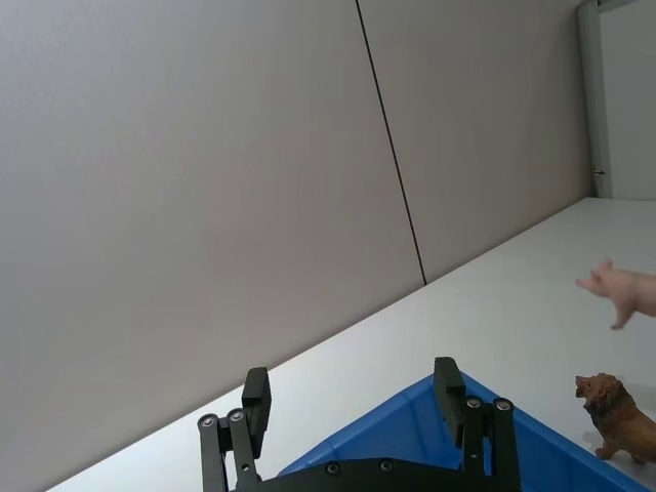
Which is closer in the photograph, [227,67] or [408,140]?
[227,67]

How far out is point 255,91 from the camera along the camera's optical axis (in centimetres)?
50.1

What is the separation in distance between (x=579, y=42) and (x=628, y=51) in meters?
0.093

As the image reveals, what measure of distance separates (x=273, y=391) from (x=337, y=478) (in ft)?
1.354

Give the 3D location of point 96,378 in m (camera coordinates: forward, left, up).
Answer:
(0.457, 0.266, -0.159)

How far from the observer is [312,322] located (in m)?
0.581

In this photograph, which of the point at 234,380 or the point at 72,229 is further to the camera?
the point at 234,380

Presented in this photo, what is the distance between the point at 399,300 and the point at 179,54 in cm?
44.9

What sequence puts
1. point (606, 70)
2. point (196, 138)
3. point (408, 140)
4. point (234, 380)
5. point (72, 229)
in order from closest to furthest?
1. point (72, 229)
2. point (196, 138)
3. point (234, 380)
4. point (408, 140)
5. point (606, 70)

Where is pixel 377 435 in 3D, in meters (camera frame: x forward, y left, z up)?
(0.319, -0.038, -0.155)

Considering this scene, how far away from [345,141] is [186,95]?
21.6 centimetres

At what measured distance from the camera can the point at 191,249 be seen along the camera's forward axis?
1.610 ft

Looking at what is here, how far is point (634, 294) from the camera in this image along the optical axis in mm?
289

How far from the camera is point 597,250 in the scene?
0.606 metres

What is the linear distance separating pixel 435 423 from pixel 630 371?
20.3 centimetres

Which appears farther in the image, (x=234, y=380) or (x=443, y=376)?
(x=234, y=380)

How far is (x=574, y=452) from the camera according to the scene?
24.5 cm

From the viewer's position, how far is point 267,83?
1.659 feet

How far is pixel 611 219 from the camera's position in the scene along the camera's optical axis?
689mm

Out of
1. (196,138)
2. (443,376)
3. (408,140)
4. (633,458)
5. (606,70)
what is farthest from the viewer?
(606,70)

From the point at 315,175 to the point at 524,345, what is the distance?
33.3 cm

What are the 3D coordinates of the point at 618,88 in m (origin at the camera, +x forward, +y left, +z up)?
(0.680, -0.491, 0.257)

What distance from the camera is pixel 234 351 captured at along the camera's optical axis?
1.742ft
